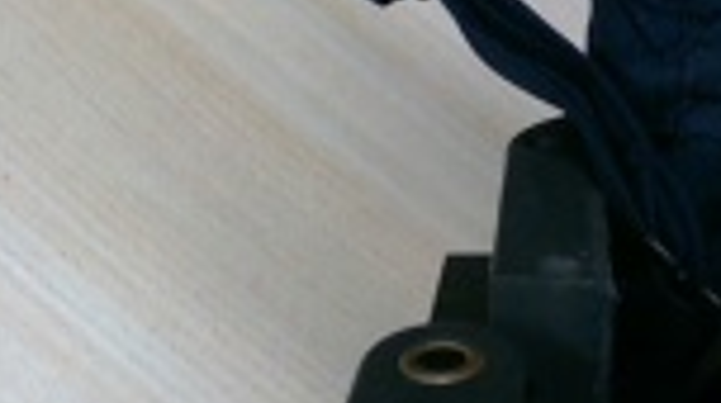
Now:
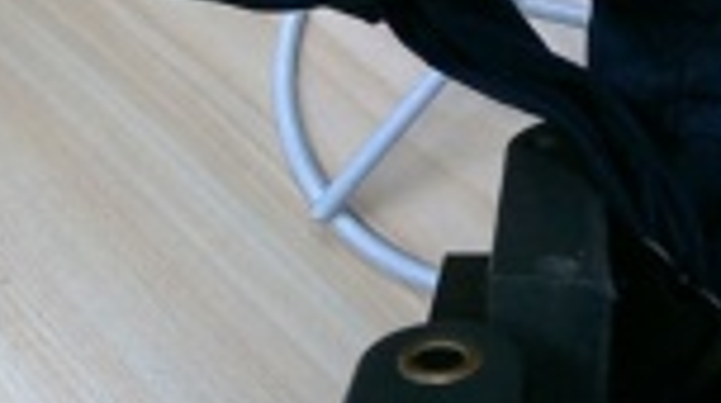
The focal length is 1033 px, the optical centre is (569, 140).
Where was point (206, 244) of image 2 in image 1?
out of view
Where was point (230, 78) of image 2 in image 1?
out of view
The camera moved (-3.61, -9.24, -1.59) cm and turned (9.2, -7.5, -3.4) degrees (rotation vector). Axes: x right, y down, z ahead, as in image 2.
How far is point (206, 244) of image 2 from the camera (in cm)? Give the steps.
Match in image 1: out of view, so can't triangulate
Estimated depth ~ 26.1 cm
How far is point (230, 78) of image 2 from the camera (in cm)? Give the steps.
Match in image 1: out of view, so can't triangulate
Estimated depth ~ 27.8 cm
